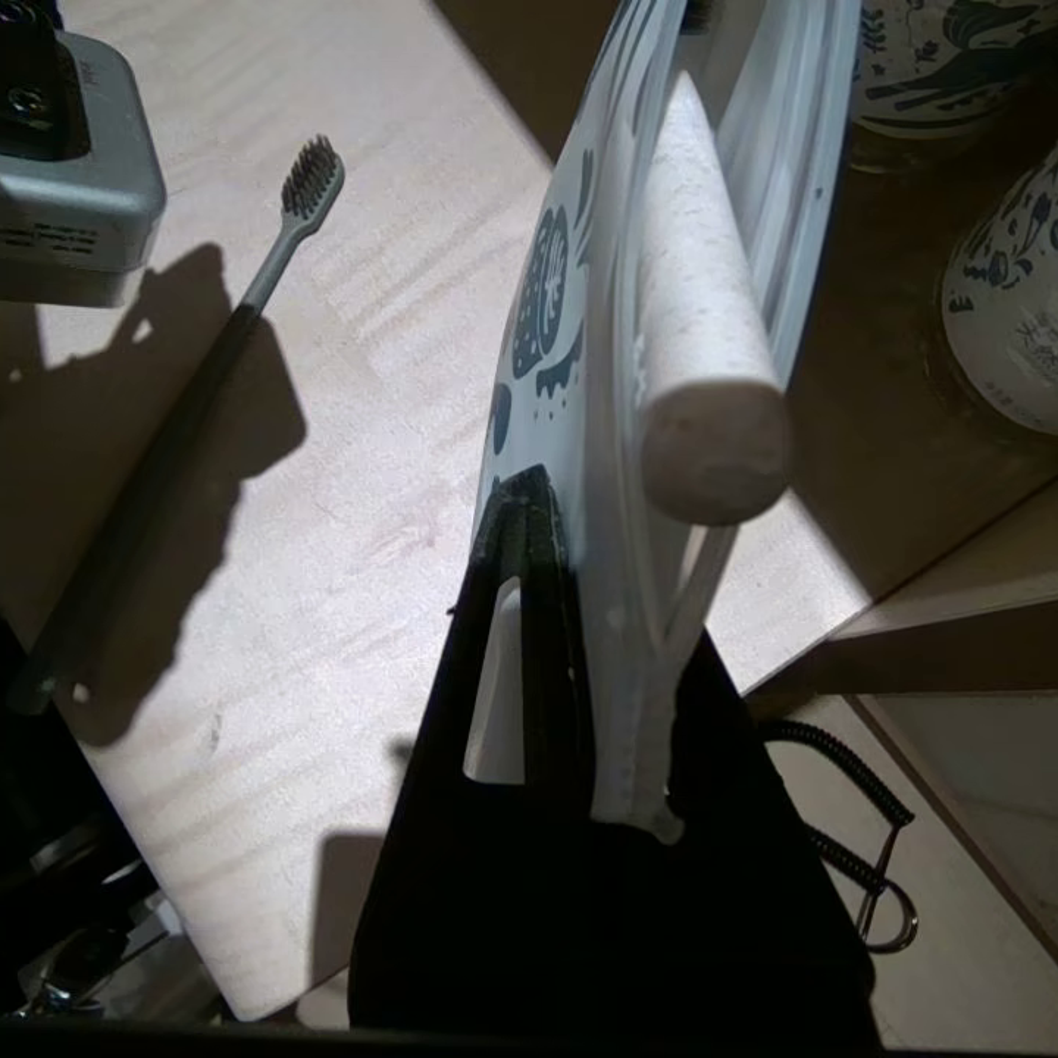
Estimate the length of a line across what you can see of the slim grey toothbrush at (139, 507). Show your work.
Physical size ≈ 18.0 cm
Edge pixels: (34, 713), (328, 142)
Size in pixels = √((328 - 34)² + (713 - 142)²) = 642 px
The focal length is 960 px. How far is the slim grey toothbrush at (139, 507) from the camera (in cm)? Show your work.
Depth = focal length × physical size / size in pixels = 960 × 18.0 / 642 = 26.9 cm
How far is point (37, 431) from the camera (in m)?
0.273
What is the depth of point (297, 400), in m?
0.273
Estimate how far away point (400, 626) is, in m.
0.262
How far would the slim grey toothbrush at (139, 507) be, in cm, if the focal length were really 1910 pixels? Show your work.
Depth = focal length × physical size / size in pixels = 1910 × 18.0 / 642 = 53.6 cm
